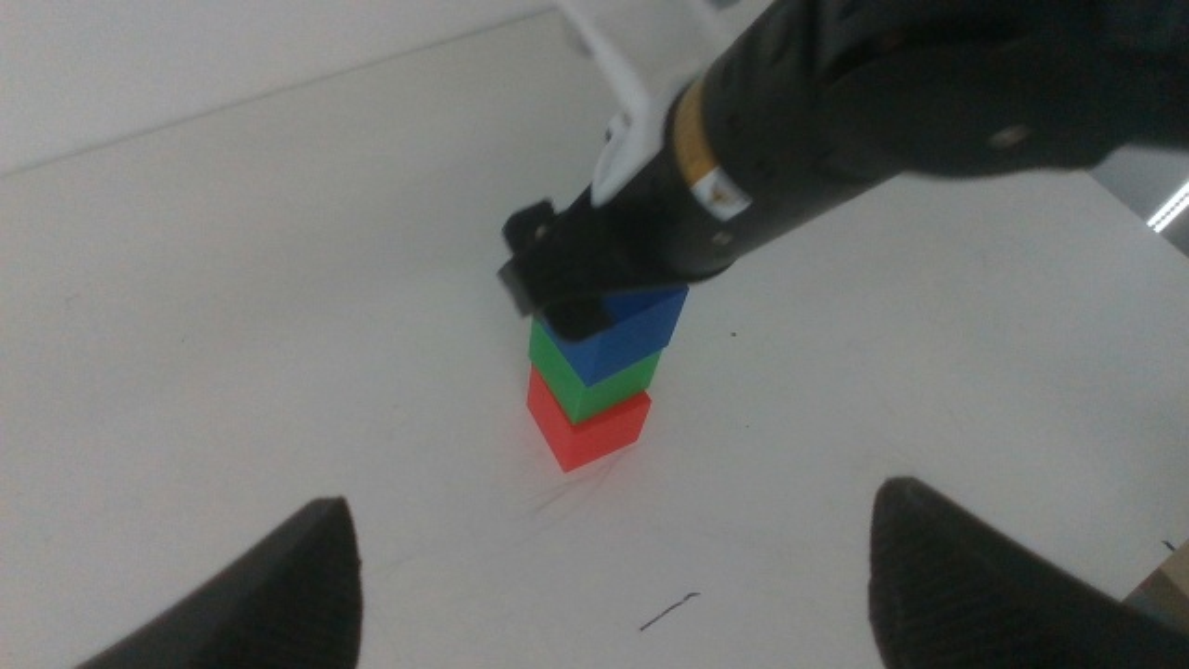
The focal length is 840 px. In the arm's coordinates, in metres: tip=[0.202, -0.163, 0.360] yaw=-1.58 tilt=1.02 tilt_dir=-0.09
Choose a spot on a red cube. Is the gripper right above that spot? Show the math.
Red cube: at (593, 439)
Where the gripper would land: below the image
Error right in the image ≈ 0.029 m
Error up in the image ≈ 0.190 m
Image right, in the arm's axes = (cos(yaw), sin(yaw)) = (cos(-1.58), sin(-1.58)) = (-0.009, -1.000)
Image up, in the arm's axes = (-sin(yaw), cos(yaw)) = (1.000, -0.009)
Move = error right × image right + error up × image up = 0.029 × (-0.009, -1.000) + 0.190 × (1.000, -0.009) = (0.190, -0.031) m
Goal = tip + move = (0.202, -0.163) + (0.190, -0.031) = (0.392, -0.194) m
Distance to move = √(0.190² + (-0.031)²) = 0.193 m
Lined up (within 0.02 m)? 0.193 ≥ 0.02, so no
